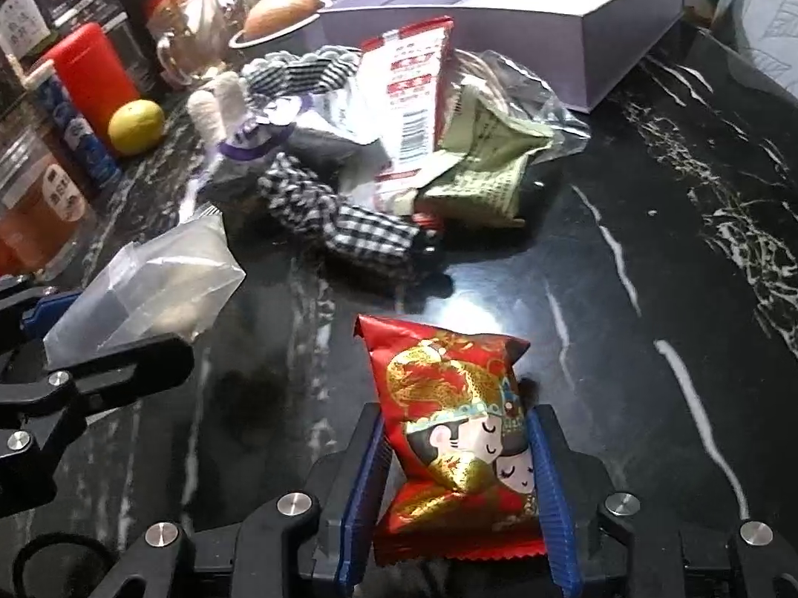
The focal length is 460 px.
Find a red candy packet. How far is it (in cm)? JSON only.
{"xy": [465, 500], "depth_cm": 9.2}
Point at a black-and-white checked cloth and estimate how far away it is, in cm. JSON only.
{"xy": [378, 242], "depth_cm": 17.0}
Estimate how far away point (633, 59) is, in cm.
25.8
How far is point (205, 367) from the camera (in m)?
0.178
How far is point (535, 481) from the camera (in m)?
0.098
